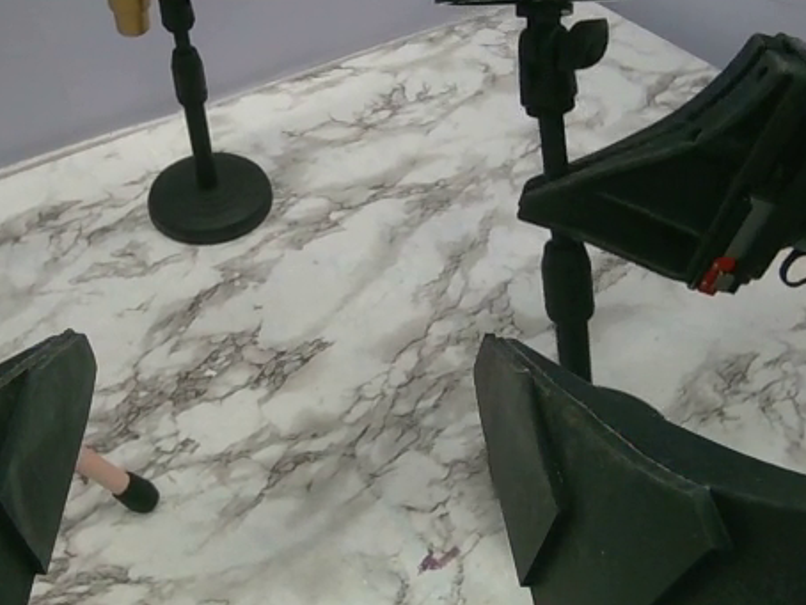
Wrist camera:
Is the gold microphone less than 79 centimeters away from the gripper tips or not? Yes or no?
Yes
